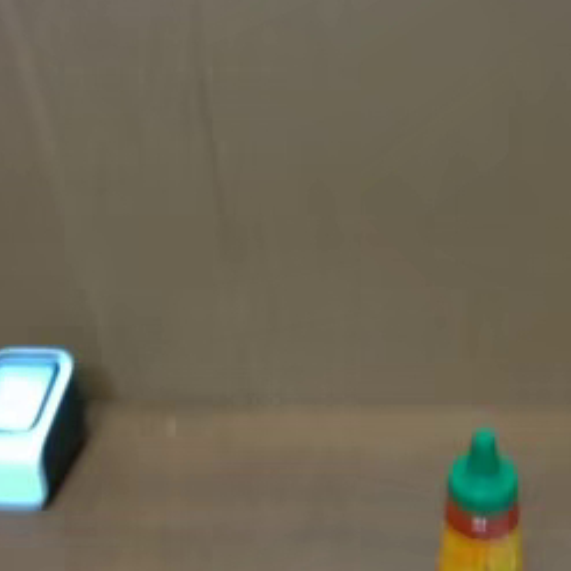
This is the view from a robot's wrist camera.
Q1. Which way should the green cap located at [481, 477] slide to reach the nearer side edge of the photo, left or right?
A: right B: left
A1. A

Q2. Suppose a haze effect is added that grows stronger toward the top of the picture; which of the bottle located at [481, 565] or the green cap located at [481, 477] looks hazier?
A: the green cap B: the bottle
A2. A

